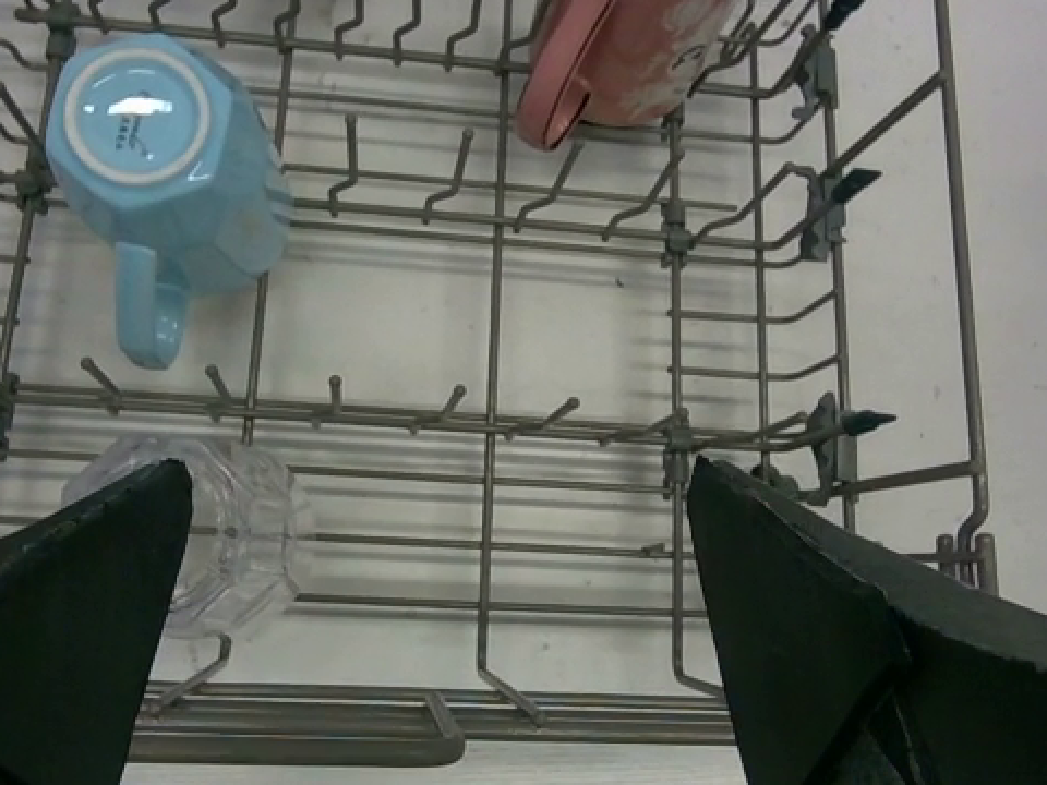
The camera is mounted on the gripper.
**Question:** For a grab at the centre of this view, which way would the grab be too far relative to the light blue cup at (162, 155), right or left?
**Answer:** Right.

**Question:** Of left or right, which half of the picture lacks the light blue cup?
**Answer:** Right.

